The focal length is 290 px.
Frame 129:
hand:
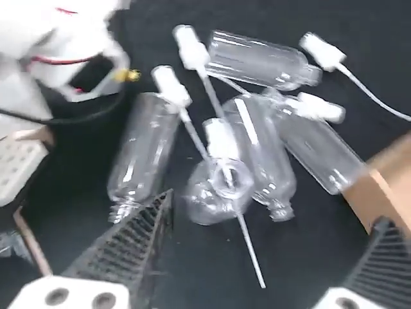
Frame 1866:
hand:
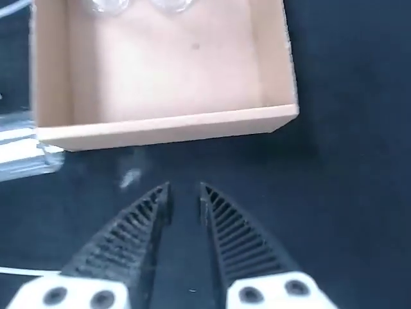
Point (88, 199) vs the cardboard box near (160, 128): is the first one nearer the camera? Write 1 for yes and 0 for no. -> 0
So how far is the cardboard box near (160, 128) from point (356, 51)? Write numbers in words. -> eighteen centimetres
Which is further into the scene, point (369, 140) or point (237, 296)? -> point (369, 140)
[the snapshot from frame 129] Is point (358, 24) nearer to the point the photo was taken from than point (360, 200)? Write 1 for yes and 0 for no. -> 0
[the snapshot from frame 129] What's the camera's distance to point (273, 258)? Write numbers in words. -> twenty-six centimetres
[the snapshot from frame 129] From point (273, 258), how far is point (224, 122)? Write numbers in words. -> thirteen centimetres
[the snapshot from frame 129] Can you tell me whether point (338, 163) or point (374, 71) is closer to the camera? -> point (338, 163)
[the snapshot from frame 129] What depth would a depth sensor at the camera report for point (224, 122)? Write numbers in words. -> twenty-seven centimetres
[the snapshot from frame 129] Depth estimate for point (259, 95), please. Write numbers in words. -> twenty-nine centimetres
